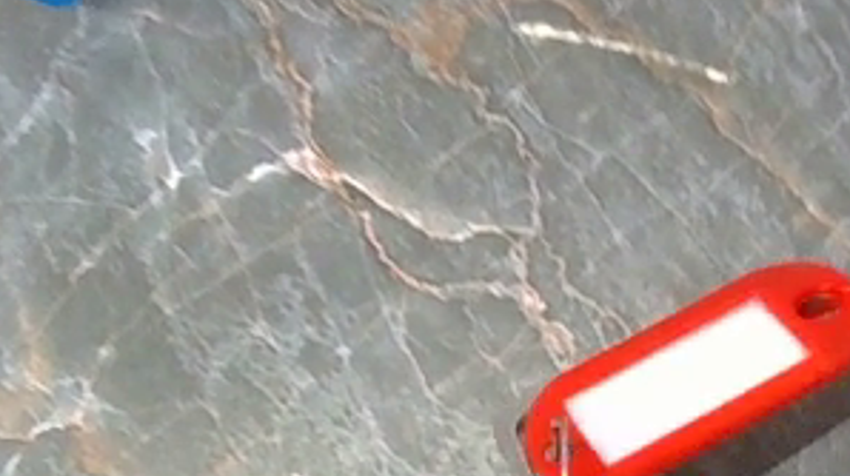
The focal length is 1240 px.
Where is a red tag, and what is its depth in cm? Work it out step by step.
Pixel: (765, 340)
Edges: (666, 320), (729, 439)
Span in the image = √((729 - 666)² + (439 - 320)²) = 135 px
Physical span ≈ 1.7 cm
Depth = focal length · physical span / span in the image = 1240 · 1.7 / 135 = 15.6 cm
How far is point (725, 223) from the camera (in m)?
0.17
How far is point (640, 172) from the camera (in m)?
0.18
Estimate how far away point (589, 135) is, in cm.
18.0
